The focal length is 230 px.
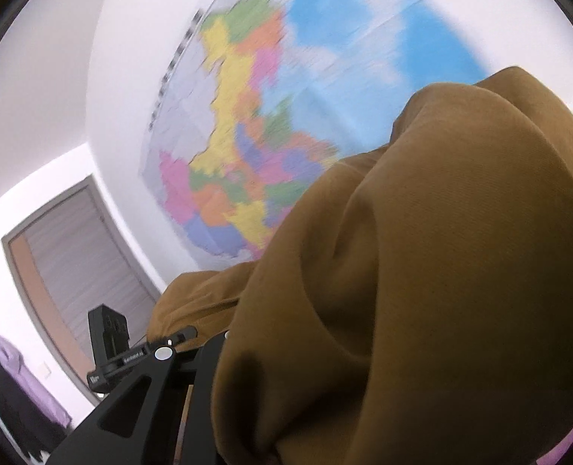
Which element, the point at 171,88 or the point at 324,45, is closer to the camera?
the point at 324,45

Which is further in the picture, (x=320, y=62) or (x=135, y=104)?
(x=135, y=104)

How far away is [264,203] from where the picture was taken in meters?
0.452

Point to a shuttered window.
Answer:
(76,253)

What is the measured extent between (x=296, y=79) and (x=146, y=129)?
0.525 m

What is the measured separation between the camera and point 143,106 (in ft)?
1.699

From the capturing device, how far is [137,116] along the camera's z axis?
0.561 metres

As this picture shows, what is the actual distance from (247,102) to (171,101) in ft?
0.830

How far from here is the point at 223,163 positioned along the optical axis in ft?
1.504

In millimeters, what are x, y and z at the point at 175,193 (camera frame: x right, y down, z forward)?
(-331, -116, 633)

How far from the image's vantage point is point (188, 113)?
44.0cm

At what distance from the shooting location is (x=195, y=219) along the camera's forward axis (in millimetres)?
640

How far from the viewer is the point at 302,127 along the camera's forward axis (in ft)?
1.059

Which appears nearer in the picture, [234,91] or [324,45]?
[324,45]

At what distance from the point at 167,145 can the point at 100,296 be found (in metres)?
1.122

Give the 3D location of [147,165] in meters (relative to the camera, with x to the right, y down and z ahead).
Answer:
(-0.460, -0.224, 0.651)

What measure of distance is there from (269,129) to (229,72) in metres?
0.140

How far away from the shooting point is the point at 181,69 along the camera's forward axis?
38.4 centimetres
